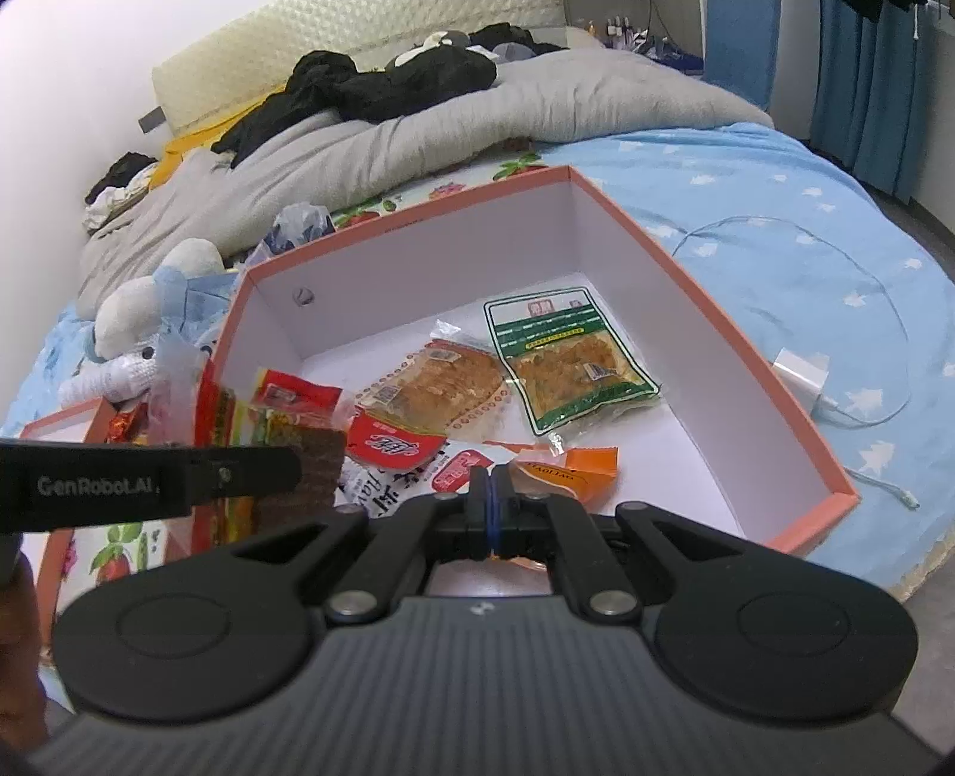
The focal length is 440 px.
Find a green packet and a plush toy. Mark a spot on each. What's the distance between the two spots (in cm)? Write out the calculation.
Green packet: pixel (567, 357), depth ≈ 34.7 cm
Plush toy: pixel (138, 316), depth ≈ 44.7 cm
Gap across the image ≈ 52.2 cm
Depth gap = 44.7 - 34.7 = 10.0 cm
Straight-line distance = sqrt(gap across the image^2 + depth gap^2) = sqrt(52.2^2 + 10.0^2) = 53.1 cm
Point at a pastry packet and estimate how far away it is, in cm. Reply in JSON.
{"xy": [441, 388], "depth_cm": 34.1}
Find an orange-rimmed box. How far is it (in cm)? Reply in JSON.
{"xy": [652, 289], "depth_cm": 27.5}
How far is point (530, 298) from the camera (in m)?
0.40
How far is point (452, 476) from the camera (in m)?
0.25
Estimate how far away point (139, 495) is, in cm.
8.4
